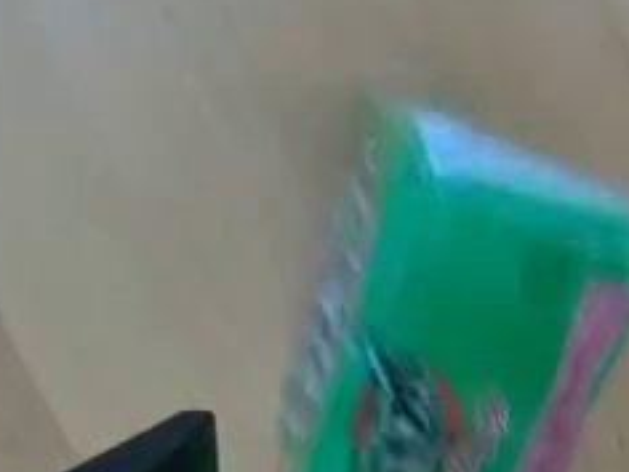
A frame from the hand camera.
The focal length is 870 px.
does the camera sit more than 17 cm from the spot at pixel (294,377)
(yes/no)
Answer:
yes
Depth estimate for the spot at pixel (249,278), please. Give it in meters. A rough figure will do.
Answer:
Estimated at 0.24 m.
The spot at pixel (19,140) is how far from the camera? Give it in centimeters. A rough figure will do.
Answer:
I'd say 24 cm.
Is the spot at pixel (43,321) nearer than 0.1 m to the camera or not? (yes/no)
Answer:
no
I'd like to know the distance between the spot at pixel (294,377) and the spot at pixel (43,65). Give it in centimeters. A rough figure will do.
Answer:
Around 11 cm, point to point.
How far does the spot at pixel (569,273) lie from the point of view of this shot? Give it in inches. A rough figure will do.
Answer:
Close to 5 in.
